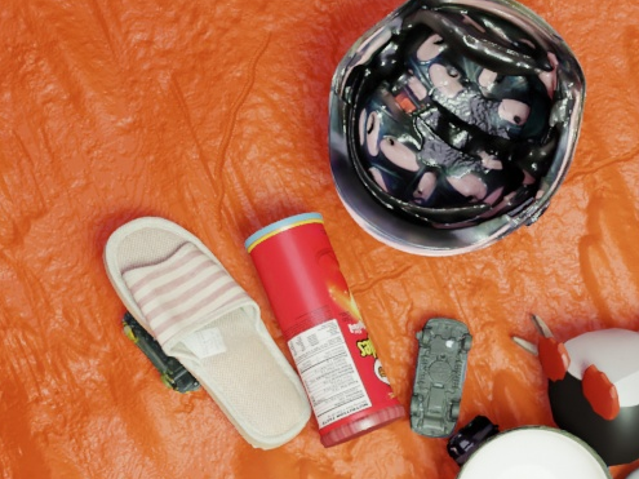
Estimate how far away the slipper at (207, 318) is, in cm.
114.1
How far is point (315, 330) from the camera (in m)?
1.103
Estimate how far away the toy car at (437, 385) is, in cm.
116.5
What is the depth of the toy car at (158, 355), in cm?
117.0
